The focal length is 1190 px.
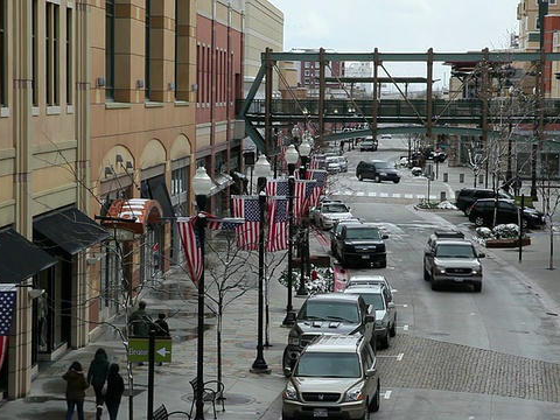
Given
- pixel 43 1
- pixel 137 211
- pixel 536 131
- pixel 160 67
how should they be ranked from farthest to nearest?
pixel 536 131, pixel 160 67, pixel 137 211, pixel 43 1

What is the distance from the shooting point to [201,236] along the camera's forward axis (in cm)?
2272

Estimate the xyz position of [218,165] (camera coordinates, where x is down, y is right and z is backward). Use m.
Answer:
(-2.34, -3.19, -62.06)

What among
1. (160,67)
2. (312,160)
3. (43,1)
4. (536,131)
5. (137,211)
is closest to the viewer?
(43,1)

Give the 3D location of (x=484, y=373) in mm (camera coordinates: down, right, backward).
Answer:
(3924, 4899, -28672)

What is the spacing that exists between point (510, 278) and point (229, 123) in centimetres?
2068

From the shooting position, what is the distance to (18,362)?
24399mm

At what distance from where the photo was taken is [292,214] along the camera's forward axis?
35.7m

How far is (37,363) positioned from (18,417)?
496 centimetres

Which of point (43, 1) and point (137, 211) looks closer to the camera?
point (43, 1)

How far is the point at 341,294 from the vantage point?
30.3 m

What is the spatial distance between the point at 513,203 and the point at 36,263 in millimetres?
44743

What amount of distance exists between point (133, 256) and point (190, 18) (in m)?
15.6

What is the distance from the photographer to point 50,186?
27.9 metres

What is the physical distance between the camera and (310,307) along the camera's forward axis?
29.3 meters

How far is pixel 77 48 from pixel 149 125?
10.1m

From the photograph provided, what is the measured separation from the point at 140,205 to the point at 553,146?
35.6 meters

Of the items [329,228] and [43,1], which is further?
[329,228]

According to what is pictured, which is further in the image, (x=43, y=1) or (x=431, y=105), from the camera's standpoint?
(x=431, y=105)

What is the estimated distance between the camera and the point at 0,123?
2367cm

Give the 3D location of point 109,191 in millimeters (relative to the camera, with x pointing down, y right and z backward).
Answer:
(-525, -4962, -34463)

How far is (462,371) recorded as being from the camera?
29.0m

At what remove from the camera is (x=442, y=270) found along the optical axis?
4231 centimetres
